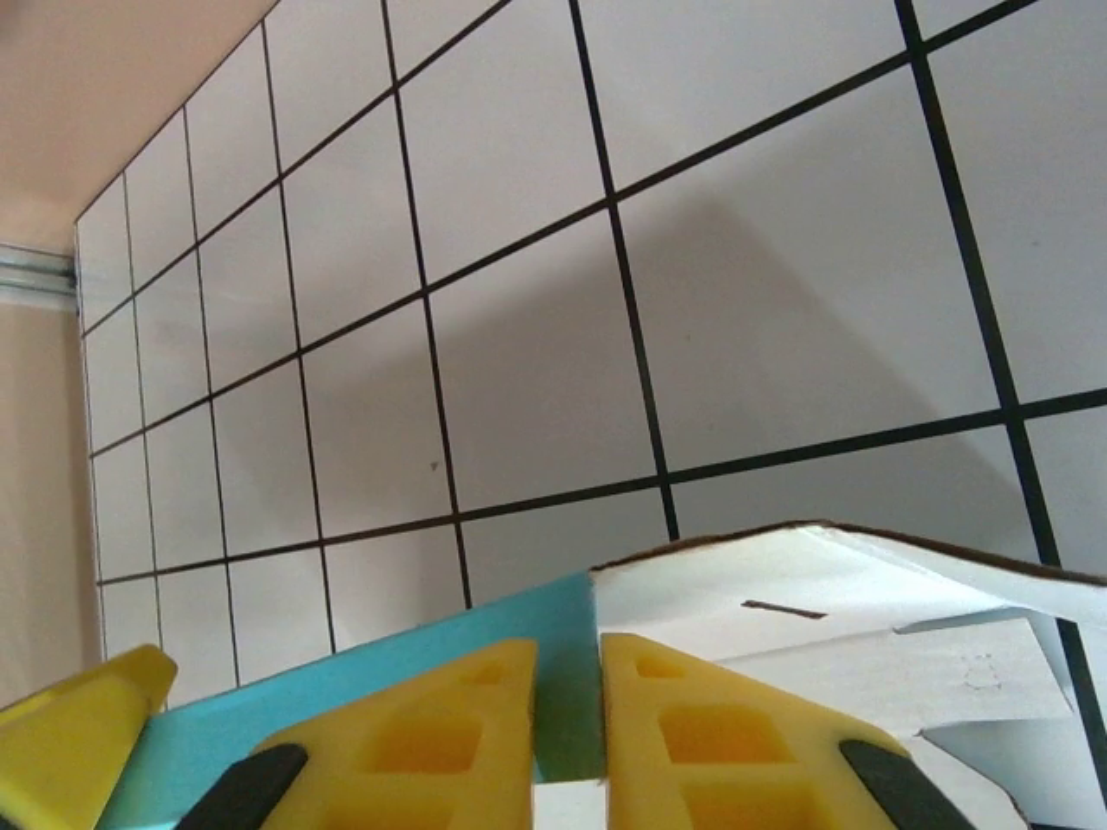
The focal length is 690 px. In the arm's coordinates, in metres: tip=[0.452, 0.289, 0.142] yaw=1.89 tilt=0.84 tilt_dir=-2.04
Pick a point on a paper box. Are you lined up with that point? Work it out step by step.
Paper box: at (917, 635)
Going straight down, the gripper lands at: (845, 569)
Offset right in the image ≈ 0.018 m
Offset up in the image ≈ -0.016 m
Image right, in the arm's axes = (cos(yaw), sin(yaw)) = (cos(1.89), sin(1.89)) = (-0.314, 0.949)
Image up, in the arm's axes = (-sin(yaw), cos(yaw)) = (-0.949, -0.314)
Move = offset right · image right + offset up · image up = 0.018 · (-0.314, 0.949) + (-0.016) · (-0.949, -0.314) = (0.010, 0.022) m
New position = tip + move = (0.452, 0.289) + (0.010, 0.022) = (0.462, 0.311) m
Length of the move = √(0.010² + 0.022²) = 0.024 m
Lined up (within 0.02 m)? 0.024 ≥ 0.02, so no
